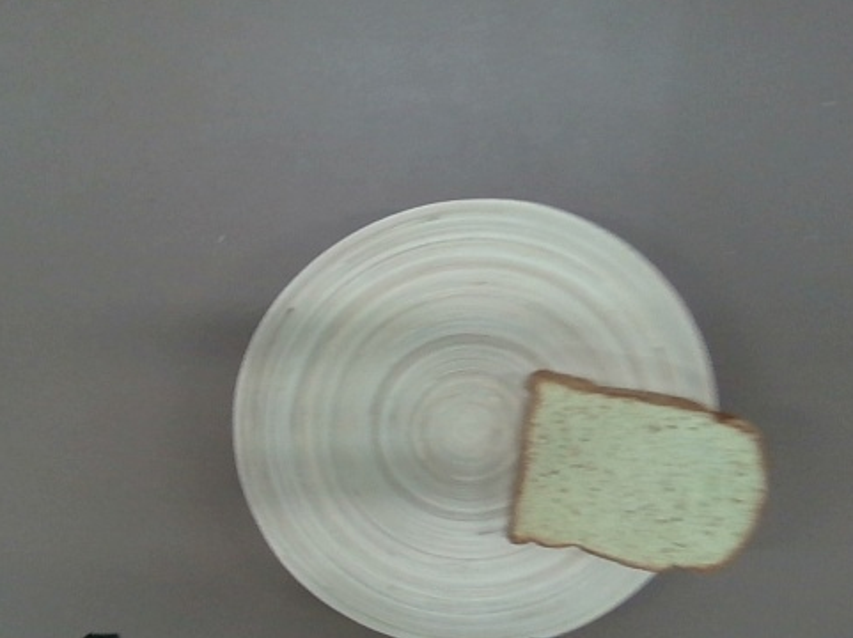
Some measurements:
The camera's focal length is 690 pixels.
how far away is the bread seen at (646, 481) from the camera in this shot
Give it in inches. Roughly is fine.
Roughly 16 in from the viewpoint.
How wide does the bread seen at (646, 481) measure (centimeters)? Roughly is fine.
About 14 cm.
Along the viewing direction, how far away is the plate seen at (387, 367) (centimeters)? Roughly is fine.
That's 44 cm.
